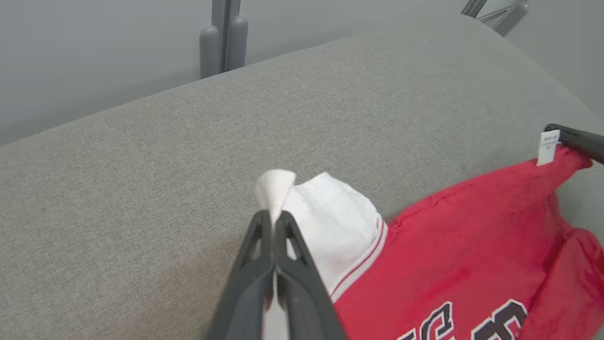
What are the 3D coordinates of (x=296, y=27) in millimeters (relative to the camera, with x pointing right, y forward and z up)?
(-15, 761, 346)

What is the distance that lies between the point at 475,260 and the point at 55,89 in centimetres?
64.1

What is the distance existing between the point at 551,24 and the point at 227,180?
1183mm

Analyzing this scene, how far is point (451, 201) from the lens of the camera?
0.290m

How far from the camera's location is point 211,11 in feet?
1.869

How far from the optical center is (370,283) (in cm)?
24.8

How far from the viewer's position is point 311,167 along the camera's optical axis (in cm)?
31.2

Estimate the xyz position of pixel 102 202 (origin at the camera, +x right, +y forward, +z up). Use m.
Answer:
(-0.165, 0.243, -0.027)

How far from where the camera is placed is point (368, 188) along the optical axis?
313 mm

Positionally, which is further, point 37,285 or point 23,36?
point 23,36

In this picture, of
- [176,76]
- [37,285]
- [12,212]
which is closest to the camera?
[37,285]

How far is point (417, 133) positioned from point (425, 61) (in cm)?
17.8

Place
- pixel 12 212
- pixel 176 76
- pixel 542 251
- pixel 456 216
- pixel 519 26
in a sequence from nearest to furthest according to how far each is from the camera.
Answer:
pixel 12 212 < pixel 456 216 < pixel 542 251 < pixel 176 76 < pixel 519 26

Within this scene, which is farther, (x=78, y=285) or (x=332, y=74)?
(x=332, y=74)

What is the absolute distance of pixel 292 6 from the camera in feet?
2.287

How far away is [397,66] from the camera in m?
0.466

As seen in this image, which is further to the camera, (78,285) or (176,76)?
(176,76)

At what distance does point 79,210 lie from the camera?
0.770 ft

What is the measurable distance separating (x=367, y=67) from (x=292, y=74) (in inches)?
4.55

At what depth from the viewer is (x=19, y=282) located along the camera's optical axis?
0.196 meters

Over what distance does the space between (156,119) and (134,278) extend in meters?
0.164

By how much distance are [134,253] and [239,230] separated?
3.24 inches

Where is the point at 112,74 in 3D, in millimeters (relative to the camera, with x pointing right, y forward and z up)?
(-340, 531, 171)
